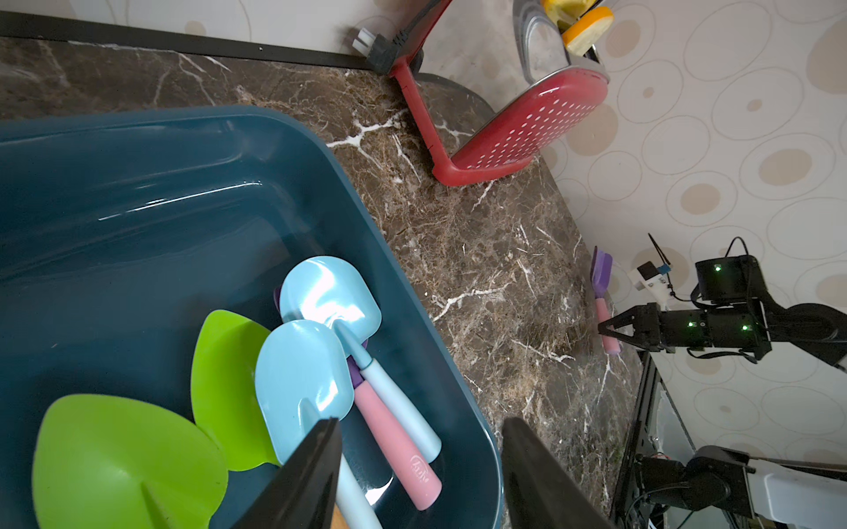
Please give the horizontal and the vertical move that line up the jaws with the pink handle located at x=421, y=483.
right 0.2 centimeters; down 16.6 centimeters

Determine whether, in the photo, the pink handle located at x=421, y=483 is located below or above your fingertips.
below

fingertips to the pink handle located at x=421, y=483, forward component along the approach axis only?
about 7.5 centimeters

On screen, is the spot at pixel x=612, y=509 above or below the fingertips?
below

